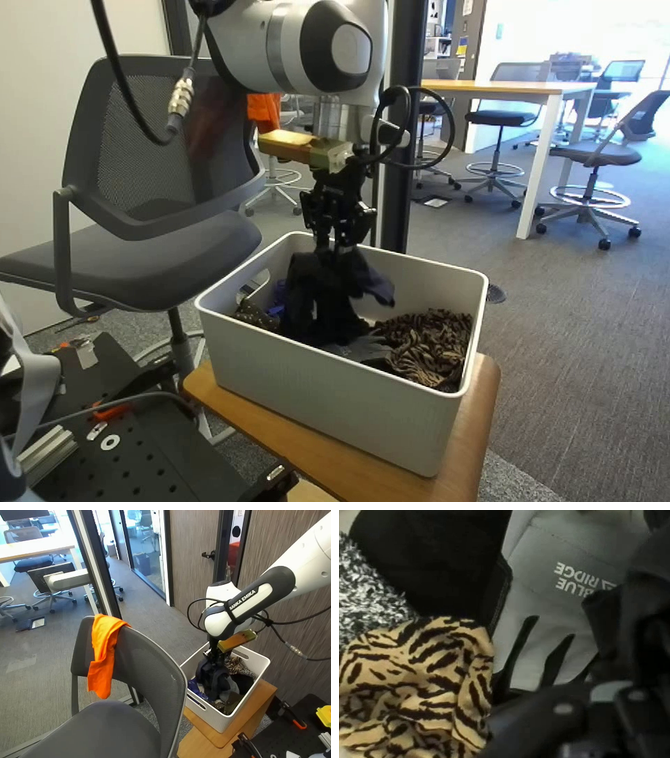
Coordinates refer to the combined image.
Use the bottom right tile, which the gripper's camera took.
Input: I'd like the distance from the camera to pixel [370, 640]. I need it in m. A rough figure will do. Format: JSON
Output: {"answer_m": 0.34}
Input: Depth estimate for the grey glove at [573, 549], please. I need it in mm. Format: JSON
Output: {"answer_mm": 296}
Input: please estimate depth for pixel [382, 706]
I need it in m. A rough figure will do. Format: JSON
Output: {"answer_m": 0.35}
